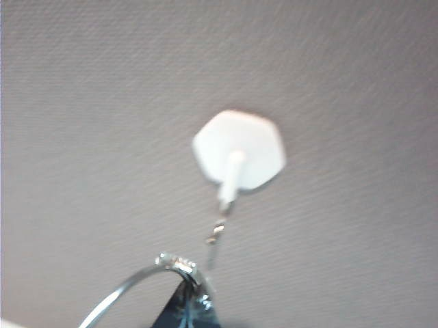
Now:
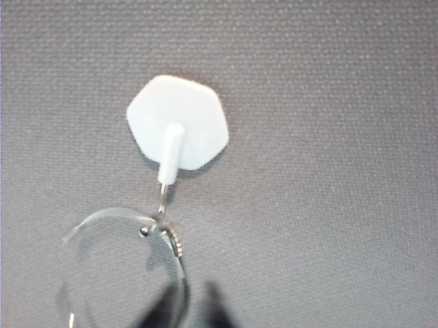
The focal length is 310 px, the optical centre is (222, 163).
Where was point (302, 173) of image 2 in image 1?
[354, 193]
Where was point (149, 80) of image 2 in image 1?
[215, 115]
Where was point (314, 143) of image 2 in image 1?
[366, 168]
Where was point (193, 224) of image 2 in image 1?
[249, 233]
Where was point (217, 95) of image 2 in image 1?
[276, 126]
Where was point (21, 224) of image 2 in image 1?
[102, 227]
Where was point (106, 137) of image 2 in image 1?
[176, 160]
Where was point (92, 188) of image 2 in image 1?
[162, 200]
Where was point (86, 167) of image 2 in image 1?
[158, 183]
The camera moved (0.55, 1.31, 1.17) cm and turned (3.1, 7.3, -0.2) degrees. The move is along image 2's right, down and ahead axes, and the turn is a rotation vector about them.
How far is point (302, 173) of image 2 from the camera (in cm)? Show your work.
Same point in image 1: (354, 193)
Lens distortion: small
With the camera's turn undone = (354, 193) rotated by (-3.1, -7.3, 0.2) degrees = (310, 209)
Shift in y = 209 - 173 = 36 px
Pixels from centre = 209 - 163 = 46 px
Depth = (focal length * move down - pixels from centre * move ahead) / shift = (310 * 1.31 - 46 * 1.17) / 36 = (406.1 - 53.82) / 36 = 352.28 / 36 = 9.8 cm
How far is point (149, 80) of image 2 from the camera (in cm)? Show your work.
Same point in image 1: (215, 115)
Lens distortion: small
With the camera's turn undone = (215, 115) rotated by (-3.1, -7.3, 0.2) degrees = (175, 132)
Shift in y = 132 - 80 = 52 px
Pixels from centre = 132 - 163 = -31 px
Depth = (focal length * move down - pixels from centre * move ahead) / shift = (310 * 1.31 - (-31) * 1.17) / 52 = (406.1 - (-36.27)) / 52 = 442.37 / 52 = 8.5 cm
